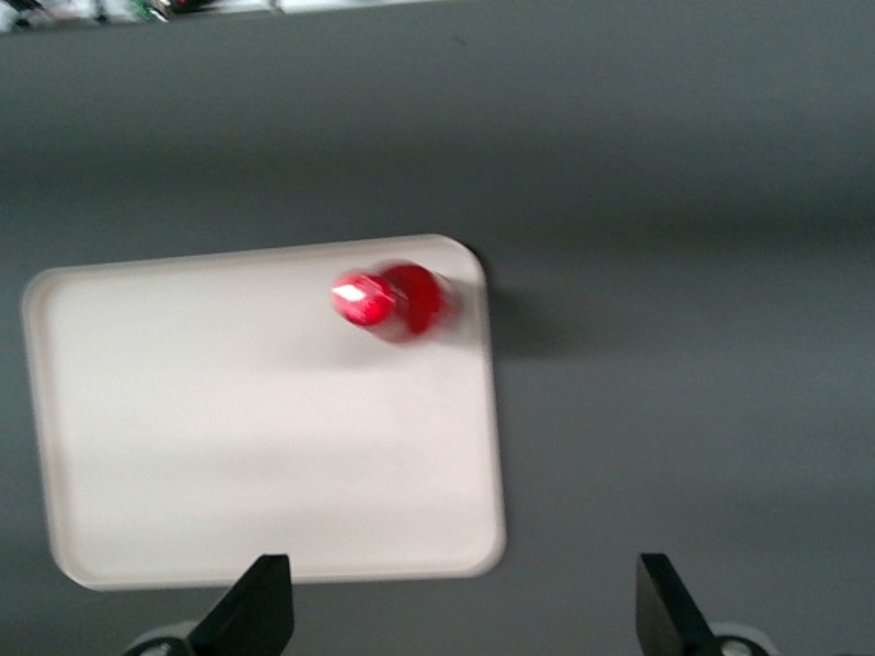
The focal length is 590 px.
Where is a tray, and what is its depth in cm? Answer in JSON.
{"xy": [230, 442], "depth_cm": 47.9}
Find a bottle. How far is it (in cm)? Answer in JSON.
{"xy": [393, 300], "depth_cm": 32.6}
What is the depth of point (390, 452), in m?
0.47
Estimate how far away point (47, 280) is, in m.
0.48
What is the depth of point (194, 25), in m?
0.46
